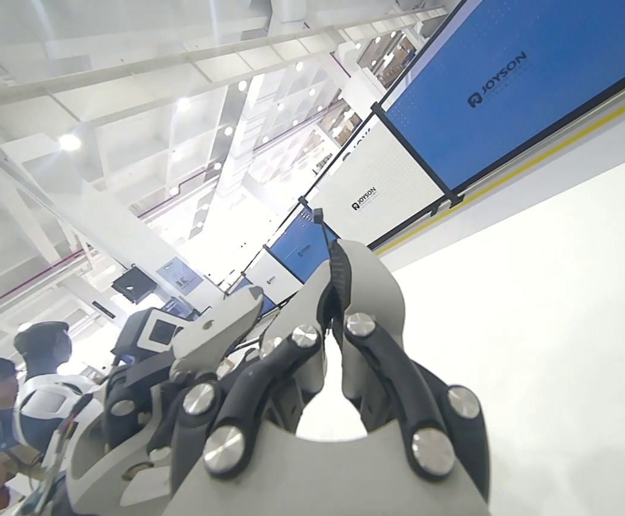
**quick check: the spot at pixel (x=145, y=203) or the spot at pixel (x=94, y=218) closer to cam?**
spot at pixel (x=94, y=218)

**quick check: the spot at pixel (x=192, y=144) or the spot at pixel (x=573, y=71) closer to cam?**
spot at pixel (x=573, y=71)

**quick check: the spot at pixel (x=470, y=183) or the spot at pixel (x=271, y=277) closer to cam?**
spot at pixel (x=470, y=183)

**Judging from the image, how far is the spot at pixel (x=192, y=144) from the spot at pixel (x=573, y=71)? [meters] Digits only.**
7.92

